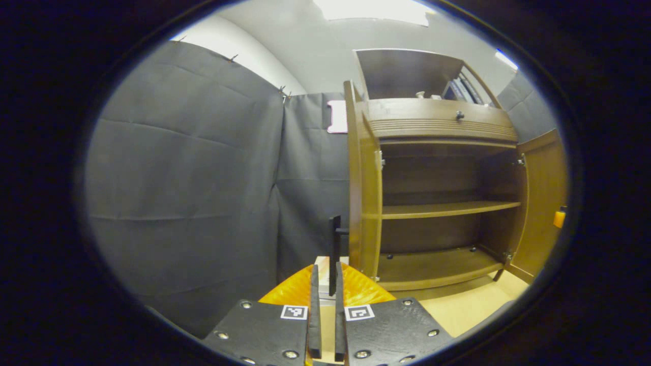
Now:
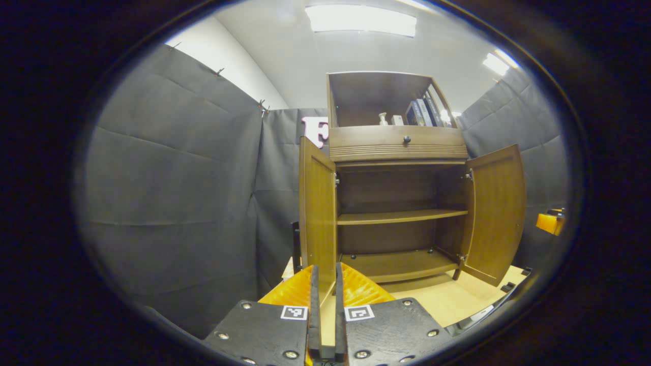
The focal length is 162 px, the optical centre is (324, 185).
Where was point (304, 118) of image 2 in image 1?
[330, 102]
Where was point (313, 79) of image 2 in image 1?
[333, 66]
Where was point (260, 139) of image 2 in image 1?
[282, 124]
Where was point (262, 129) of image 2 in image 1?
[284, 114]
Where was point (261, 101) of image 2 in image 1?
[281, 88]
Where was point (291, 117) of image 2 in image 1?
[315, 101]
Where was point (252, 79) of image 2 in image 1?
[271, 67]
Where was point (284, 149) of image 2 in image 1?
[308, 133]
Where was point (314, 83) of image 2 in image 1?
[335, 70]
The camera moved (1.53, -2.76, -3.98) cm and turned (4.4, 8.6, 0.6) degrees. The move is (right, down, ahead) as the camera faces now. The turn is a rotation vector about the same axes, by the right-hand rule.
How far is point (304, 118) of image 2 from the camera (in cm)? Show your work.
Same point in image 1: (330, 102)
Lens distortion: too large to triangulate
Depth ≈ 121.4 cm
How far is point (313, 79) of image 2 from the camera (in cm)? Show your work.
Same point in image 1: (333, 66)
Lens distortion: too large to triangulate
Depth ≈ 202.0 cm
